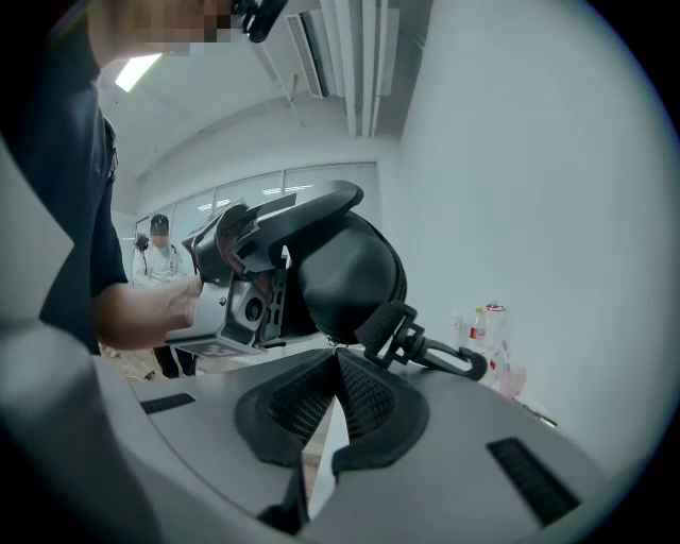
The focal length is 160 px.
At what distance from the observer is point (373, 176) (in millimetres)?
1607

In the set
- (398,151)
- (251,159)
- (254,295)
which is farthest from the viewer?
(251,159)

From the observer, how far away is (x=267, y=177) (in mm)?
1789

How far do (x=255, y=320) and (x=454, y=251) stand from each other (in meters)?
0.97

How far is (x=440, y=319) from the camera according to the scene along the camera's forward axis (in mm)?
883

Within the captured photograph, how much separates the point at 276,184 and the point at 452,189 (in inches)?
71.66

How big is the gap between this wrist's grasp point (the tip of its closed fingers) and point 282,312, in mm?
59

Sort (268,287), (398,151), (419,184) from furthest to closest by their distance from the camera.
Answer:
1. (398,151)
2. (419,184)
3. (268,287)

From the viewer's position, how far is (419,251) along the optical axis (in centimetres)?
126.4

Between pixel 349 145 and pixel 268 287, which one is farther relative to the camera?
pixel 349 145

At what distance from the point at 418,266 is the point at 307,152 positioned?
181.0cm

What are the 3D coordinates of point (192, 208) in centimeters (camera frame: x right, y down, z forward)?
(-229.0, -97.4, 197.6)

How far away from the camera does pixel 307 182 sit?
171.7 cm

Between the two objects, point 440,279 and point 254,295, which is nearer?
point 254,295

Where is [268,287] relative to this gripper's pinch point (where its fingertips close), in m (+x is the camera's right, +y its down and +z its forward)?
(-0.057, -0.036, 0.038)

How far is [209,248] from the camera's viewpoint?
10.3 cm

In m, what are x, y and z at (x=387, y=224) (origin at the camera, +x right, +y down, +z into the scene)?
(0.517, -0.454, 1.554)

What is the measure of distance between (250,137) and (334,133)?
1289mm

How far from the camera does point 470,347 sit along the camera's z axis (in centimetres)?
54.3

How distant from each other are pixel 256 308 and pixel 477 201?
86.5 centimetres

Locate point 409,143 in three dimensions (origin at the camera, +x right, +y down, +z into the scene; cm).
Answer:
(71.3, -122.1, 124.7)

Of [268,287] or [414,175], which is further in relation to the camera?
[414,175]

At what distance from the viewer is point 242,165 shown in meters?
1.84

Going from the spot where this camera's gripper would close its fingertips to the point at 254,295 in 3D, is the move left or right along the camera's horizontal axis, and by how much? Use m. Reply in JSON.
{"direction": "left", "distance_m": 0.058}

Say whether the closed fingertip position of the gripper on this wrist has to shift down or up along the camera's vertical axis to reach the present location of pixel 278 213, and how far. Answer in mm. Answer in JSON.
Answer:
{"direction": "up", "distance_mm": 94}

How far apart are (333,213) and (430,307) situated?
1165mm

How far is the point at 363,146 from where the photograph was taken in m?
1.61
